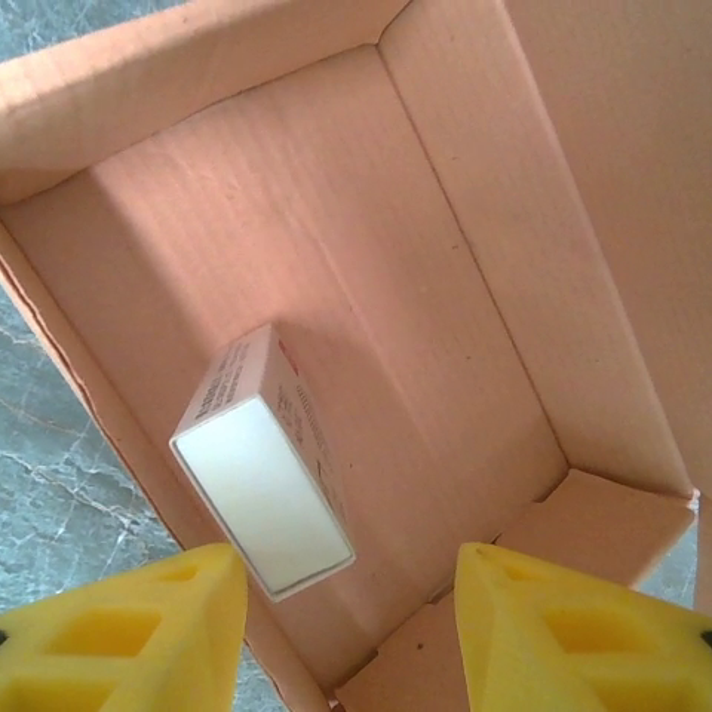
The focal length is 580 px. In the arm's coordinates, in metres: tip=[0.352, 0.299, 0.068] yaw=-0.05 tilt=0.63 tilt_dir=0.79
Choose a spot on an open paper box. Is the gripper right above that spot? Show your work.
Open paper box: at (315, 238)
Going straight down, the gripper lands at: (352, 569)
Gap right in the image ~ 0.014 m, after correcting for the viewing angle (in raw pixels, the point is left of the landing spot)
Gap up in the image ~ 0.064 m
Image right, in the arm's axes = (cos(yaw), sin(yaw)) = (cos(-0.05), sin(-0.05)) = (0.999, -0.050)
Image up, in the arm's axes = (-sin(yaw), cos(yaw)) = (0.050, 0.999)
Move = gap right * image right + gap up * image up = 0.014 * (0.999, -0.050) + 0.064 * (0.050, 0.999) = (0.017, 0.063) m
Target = tip + move = (0.352, 0.299) + (0.017, 0.063) = (0.369, 0.362) m
Distance to move = sqrt(0.017**2 + 0.063**2) = 0.065 m
Lined up (within 0.02 m)? 0.065 >= 0.02, so no
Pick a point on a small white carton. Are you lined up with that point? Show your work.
Small white carton: at (263, 482)
Going straight down, the gripper lands at: (352, 569)
Gap right in the image ~ -0.016 m
Gap up in the image ~ 0.016 m
Image right, in the arm's axes = (cos(yaw), sin(yaw)) = (cos(-0.05), sin(-0.05)) = (0.999, -0.050)
Image up, in the arm's axes = (-sin(yaw), cos(yaw)) = (0.050, 0.999)
Move = gap right * image right + gap up * image up = -0.016 * (0.999, -0.050) + 0.016 * (0.050, 0.999) = (-0.015, 0.017) m
Target = tip + move = (0.352, 0.299) + (-0.015, 0.017) = (0.337, 0.316) m
Distance to move = sqrt((-0.015)**2 + 0.017**2) = 0.023 m
Lined up (within 0.02 m)? 0.023 >= 0.02, so no
